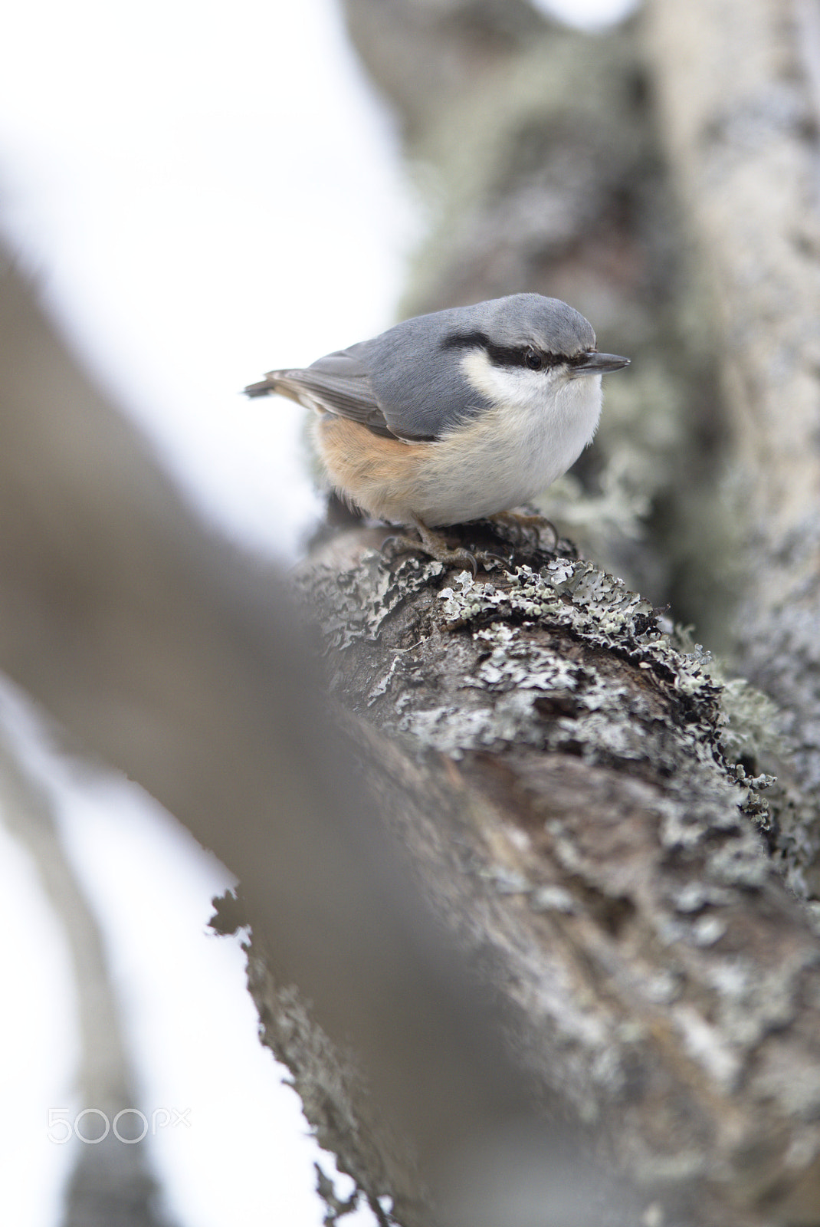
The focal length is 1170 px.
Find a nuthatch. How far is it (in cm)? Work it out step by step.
Position in the image: (455, 409)
Endpoints: (319, 445), (628, 361)
Apparent span = √((628 - 319)² + (445 - 361)²) = 320 px
Physical span ≈ 10.4 cm
Distance from the camera = focal length · physical span / apparent span = 1170 · 10.4 / 320 = 38.0 cm
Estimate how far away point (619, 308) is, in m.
0.521
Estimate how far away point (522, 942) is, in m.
0.253
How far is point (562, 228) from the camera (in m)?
0.537
